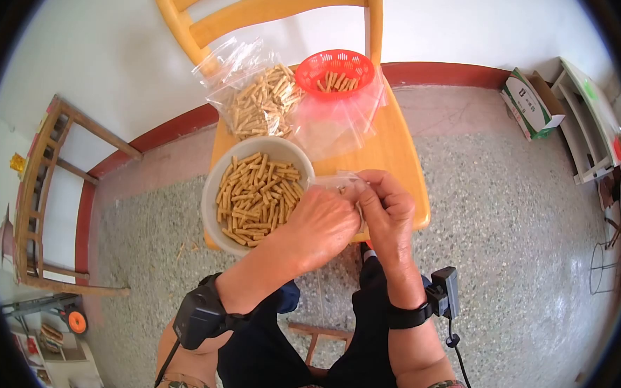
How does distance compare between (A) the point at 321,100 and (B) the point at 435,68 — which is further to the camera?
(B) the point at 435,68

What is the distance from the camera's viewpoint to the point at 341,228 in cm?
21.2

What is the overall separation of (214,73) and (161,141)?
895 mm

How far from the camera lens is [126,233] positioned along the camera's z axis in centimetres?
89.7

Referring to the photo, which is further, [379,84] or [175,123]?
[175,123]

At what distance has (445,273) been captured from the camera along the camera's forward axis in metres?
0.22

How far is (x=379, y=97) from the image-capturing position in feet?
1.29

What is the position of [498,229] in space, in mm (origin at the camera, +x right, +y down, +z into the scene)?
(758, 140, 615)

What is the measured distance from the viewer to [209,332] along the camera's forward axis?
0.491 ft

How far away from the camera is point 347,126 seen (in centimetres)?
39.1

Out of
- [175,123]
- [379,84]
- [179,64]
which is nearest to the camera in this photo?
[379,84]

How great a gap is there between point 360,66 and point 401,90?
597 millimetres

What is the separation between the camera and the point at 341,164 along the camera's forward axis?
0.37 meters

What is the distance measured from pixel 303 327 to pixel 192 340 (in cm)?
59.7

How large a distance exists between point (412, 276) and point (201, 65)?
1.753ft

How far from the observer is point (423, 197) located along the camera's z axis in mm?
325

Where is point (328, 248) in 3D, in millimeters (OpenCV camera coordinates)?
(17, 52, 202)

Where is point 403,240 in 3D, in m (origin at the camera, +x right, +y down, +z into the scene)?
(0.095, 0.047, 0.203)

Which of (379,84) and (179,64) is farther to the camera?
(179,64)

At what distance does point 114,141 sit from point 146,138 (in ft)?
0.71

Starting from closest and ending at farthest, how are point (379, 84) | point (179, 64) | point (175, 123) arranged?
point (379, 84)
point (179, 64)
point (175, 123)

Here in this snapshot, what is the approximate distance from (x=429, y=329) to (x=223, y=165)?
40.7 cm

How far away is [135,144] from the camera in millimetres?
954
